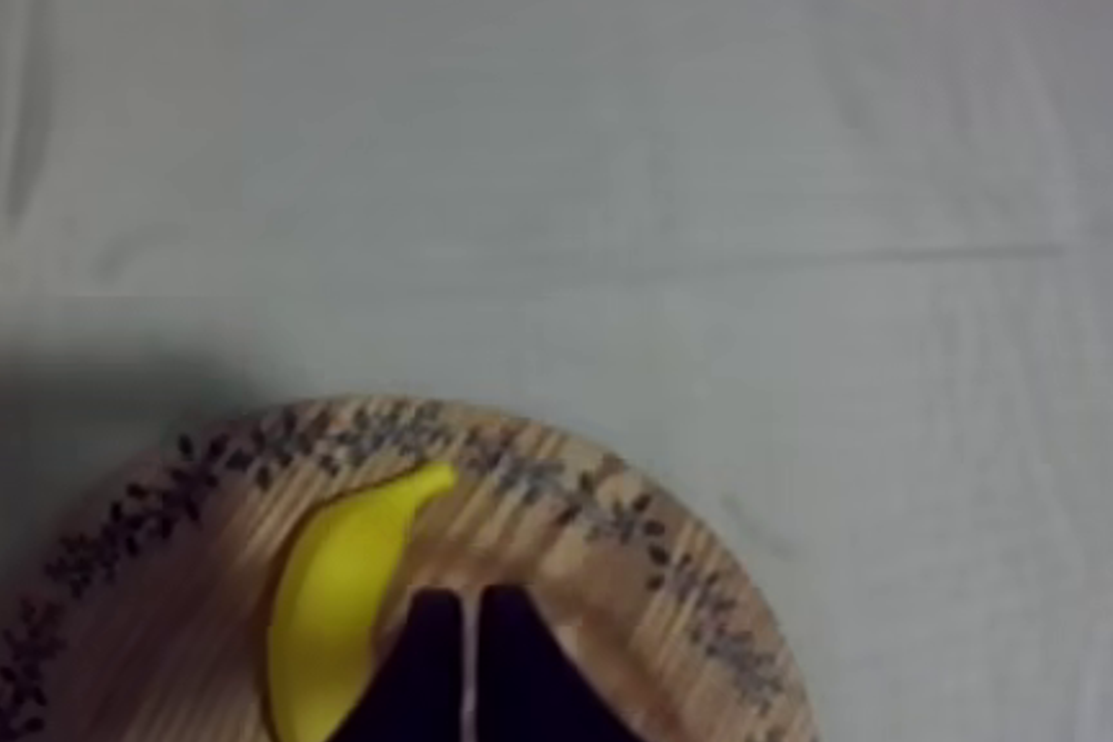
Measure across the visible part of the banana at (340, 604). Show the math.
Real size ~ 4.2 cm
Endpoints: (276, 577), (381, 621)
Size in the image = sqrt((381 - 276)**2 + (621 - 577)**2) = 114 px
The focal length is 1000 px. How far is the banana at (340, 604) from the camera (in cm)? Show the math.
Distance from the camera = focal length * real size / size in the image = 1000 * 4.2 / 114 = 36.8 cm
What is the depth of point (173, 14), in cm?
43.3
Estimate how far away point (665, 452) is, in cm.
40.5
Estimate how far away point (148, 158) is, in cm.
41.1
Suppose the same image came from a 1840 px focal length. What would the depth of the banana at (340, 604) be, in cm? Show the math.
Distance from the camera = focal length * real size / size in the image = 1840 * 4.2 / 114 = 67.8 cm
